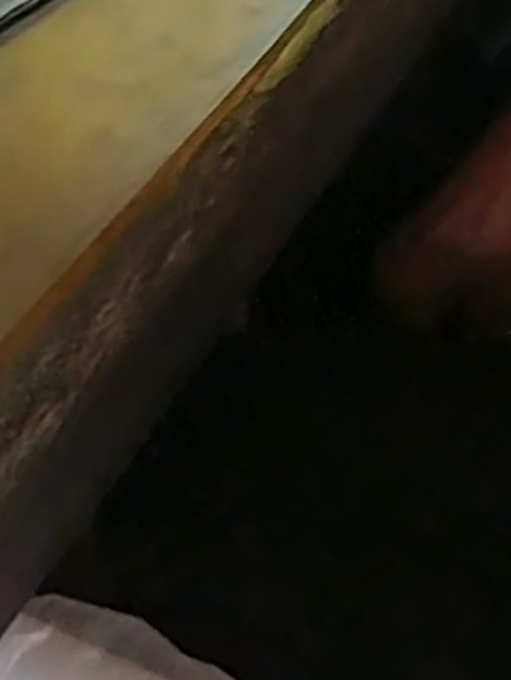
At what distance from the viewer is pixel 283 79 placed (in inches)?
7.52

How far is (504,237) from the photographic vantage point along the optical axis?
0.41 m

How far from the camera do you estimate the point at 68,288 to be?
0.478 ft

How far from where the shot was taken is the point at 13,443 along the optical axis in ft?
0.46

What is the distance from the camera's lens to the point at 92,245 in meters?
0.15

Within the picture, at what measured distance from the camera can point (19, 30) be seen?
0.641 ft

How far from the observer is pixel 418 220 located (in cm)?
40.8
